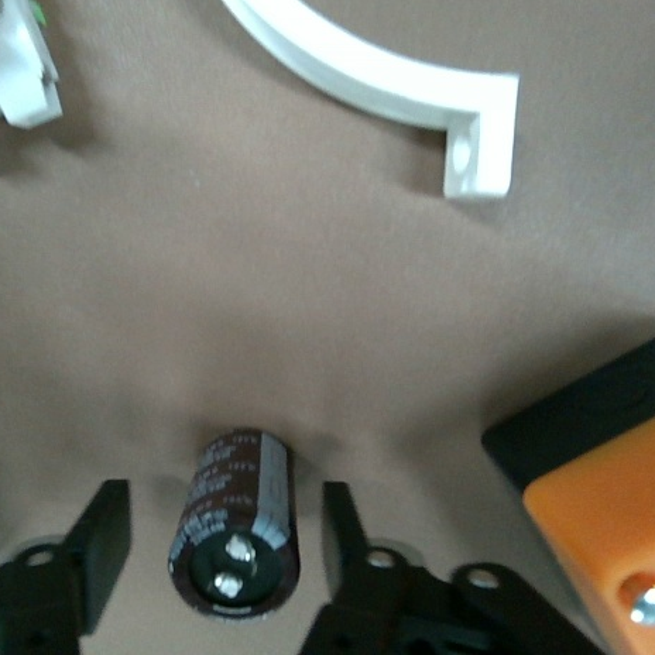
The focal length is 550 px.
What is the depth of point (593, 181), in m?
0.145
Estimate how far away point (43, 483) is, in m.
0.168
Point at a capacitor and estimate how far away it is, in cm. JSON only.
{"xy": [233, 521], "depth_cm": 11.8}
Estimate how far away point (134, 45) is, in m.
0.140
